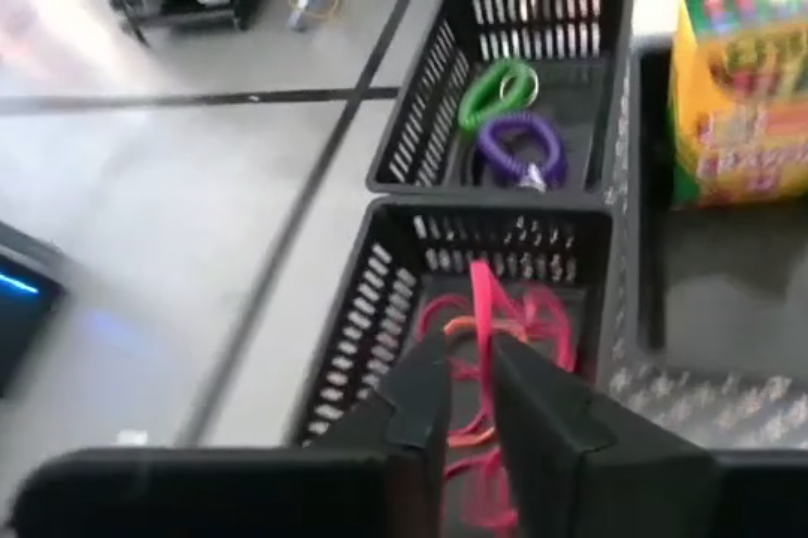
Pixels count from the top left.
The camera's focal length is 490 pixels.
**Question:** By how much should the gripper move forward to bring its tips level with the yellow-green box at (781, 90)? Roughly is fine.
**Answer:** 9 cm.

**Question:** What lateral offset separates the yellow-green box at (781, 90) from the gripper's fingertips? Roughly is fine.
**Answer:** 12 cm to the right.

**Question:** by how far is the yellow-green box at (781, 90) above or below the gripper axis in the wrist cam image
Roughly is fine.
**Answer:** 6 cm up.

